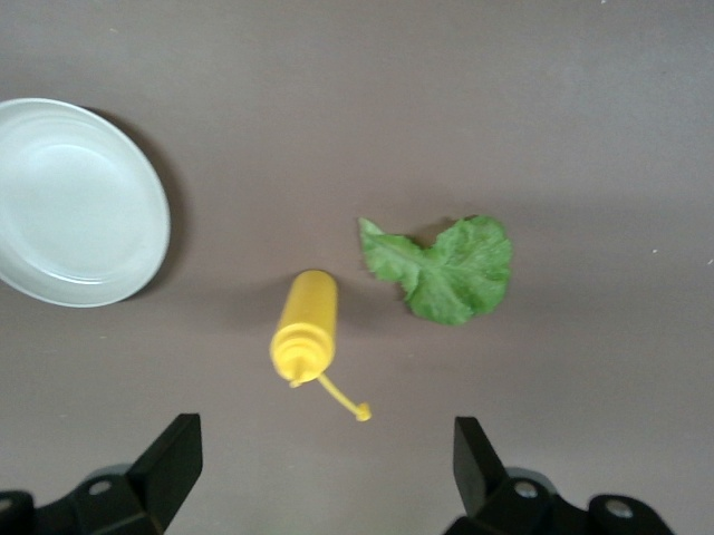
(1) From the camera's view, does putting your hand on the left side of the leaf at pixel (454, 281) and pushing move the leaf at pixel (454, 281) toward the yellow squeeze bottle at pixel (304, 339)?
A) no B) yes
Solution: A
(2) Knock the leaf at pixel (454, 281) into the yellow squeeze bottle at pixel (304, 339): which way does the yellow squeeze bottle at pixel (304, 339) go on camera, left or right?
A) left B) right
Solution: A
